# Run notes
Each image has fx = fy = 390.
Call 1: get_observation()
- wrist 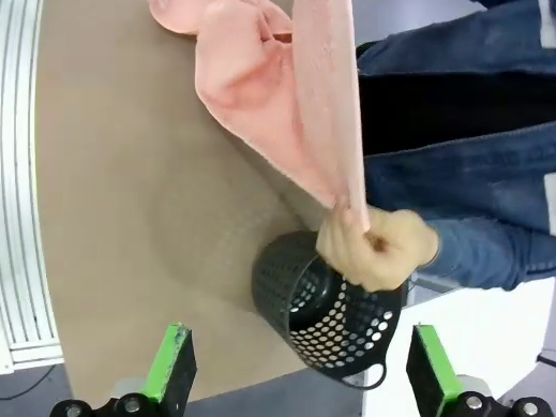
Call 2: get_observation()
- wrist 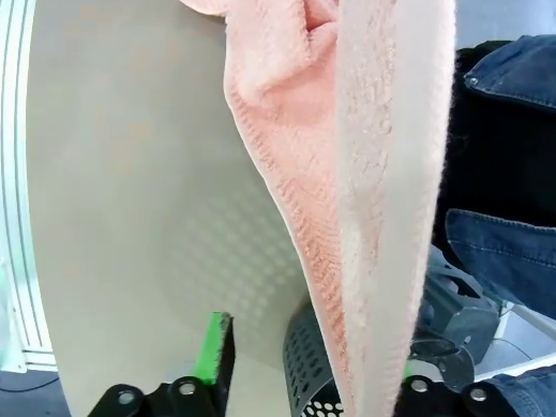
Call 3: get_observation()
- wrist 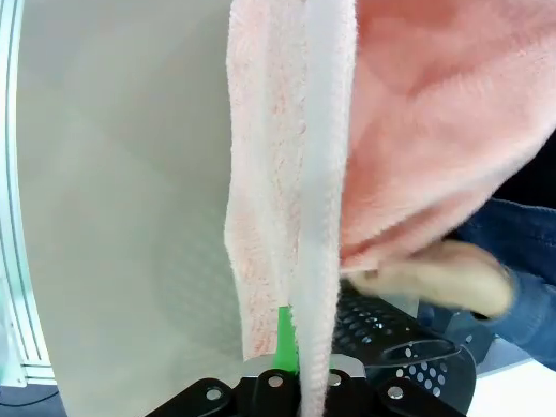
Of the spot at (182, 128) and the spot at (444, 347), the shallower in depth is the spot at (444, 347).
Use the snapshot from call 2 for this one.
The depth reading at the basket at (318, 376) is 385 mm.
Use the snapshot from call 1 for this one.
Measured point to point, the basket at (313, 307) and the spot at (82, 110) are 584 mm apart.
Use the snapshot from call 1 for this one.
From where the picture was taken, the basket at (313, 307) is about 792 mm away.
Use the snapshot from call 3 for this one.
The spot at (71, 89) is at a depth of 436 mm.
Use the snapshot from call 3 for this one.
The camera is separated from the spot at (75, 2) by 413 mm.
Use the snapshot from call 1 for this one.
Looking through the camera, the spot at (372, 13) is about 1923 mm away.
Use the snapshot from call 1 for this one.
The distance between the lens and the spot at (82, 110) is 563 mm.
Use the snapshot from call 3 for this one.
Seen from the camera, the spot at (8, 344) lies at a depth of 594 mm.
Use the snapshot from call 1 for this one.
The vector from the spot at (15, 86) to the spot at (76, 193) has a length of 290 mm.
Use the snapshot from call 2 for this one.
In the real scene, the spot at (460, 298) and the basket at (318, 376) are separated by 1100 mm, point to point.
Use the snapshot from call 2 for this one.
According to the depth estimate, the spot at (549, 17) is 1476 mm from the camera.
